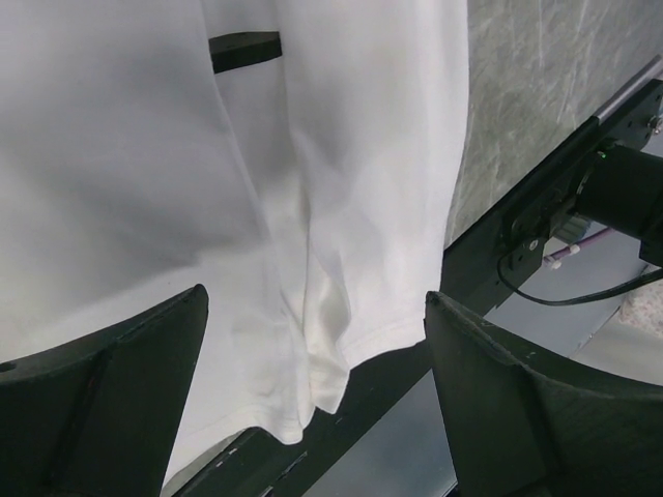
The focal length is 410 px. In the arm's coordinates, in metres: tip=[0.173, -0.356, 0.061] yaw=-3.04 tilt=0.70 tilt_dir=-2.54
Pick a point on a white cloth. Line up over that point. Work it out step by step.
White cloth: at (286, 185)
Where the gripper would land: (253, 243)
Gap right in the picture: about 0.018 m
Gap up in the picture: about 0.023 m
Picture right, in the arm's axes = (cos(yaw), sin(yaw)) = (cos(-3.04), sin(-3.04)) = (-0.995, -0.101)
Picture up, in the arm's axes = (-sin(yaw), cos(yaw)) = (0.101, -0.995)
Move = gap right * picture right + gap up * picture up = 0.018 * (-0.995, -0.101) + 0.023 * (0.101, -0.995) = (-0.016, -0.025) m
New position = tip + move = (0.173, -0.356) + (-0.016, -0.025) = (0.157, -0.381) m
Length of the move = sqrt((-0.016)^2 + (-0.025)^2) = 0.030 m
Lined up before the move (within 0.02 m)? 0.030 >= 0.02, so no
